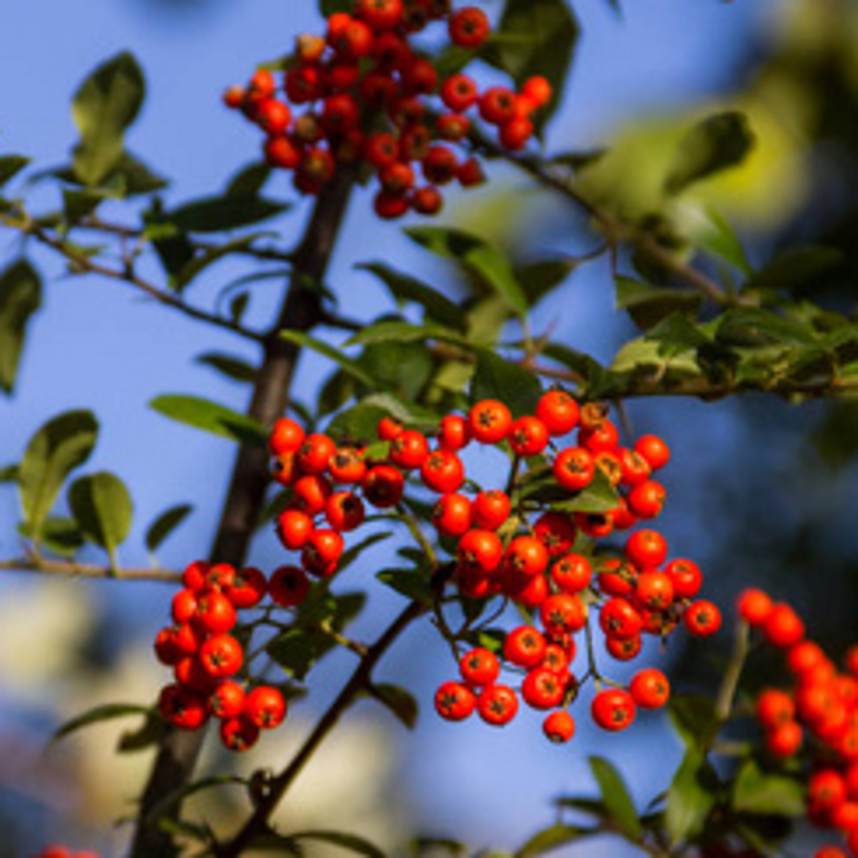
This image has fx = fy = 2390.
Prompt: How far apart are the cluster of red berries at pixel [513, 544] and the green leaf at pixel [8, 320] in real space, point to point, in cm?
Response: 16.7 cm

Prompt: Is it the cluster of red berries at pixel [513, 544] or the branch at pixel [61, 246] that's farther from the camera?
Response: the branch

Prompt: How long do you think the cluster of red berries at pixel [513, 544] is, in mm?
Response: 70 mm

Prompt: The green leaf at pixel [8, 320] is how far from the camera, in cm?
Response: 48.3 cm

